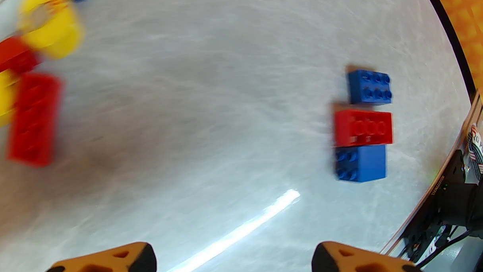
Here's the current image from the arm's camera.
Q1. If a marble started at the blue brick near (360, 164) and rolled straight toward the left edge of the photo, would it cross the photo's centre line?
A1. Yes

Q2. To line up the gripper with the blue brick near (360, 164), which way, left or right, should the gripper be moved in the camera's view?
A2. Right

